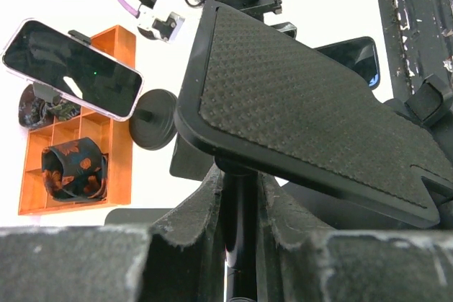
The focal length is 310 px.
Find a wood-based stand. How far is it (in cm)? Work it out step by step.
Pixel: (93, 125)
Endpoints: (74, 209), (77, 116)
Span in pixels = √((77 − 74)² + (209 − 116)²) = 93 px
Real span ≈ 18.1 cm
Distance = focal length × real span / span in pixels = 310 × 18.1 / 93 = 60.3 cm
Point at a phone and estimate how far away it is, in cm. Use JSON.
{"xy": [46, 56], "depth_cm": 35.7}
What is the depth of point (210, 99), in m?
0.062
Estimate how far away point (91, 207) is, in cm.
56.1
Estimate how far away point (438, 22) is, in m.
0.382
